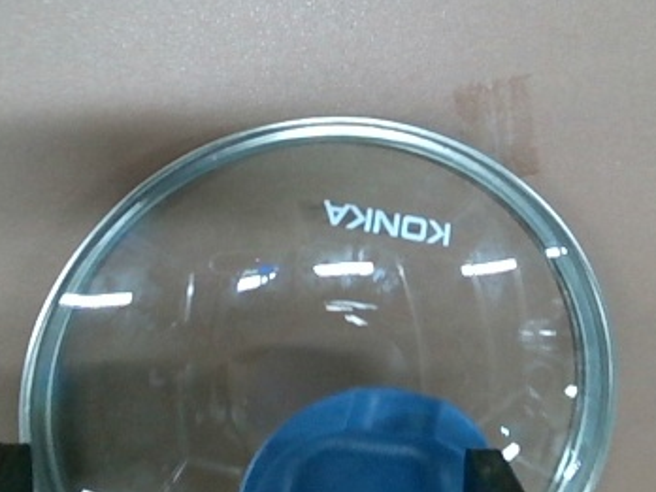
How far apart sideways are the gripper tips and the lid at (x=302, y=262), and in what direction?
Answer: 1.2 centimeters to the right
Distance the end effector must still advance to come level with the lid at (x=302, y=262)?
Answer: 5.0 centimeters
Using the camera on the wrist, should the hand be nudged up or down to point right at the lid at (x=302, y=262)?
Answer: up
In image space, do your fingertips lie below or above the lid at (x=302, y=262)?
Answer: below
